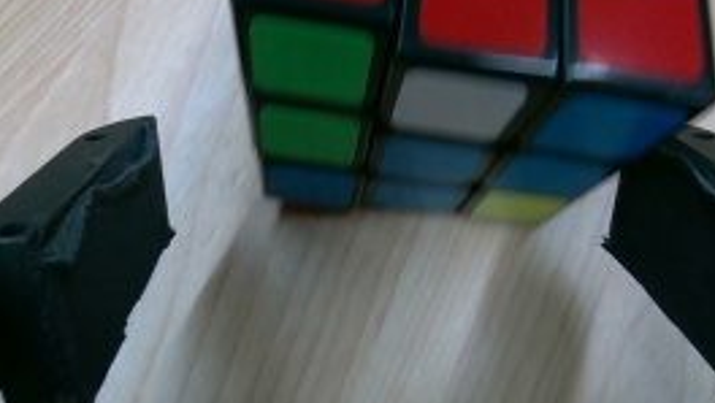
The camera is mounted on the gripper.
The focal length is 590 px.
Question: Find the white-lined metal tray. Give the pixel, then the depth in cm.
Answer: white-lined metal tray not found

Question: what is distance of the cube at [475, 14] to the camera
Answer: about 6.7 centimeters

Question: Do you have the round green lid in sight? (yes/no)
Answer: no

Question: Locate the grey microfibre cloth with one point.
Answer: no grey microfibre cloth in view

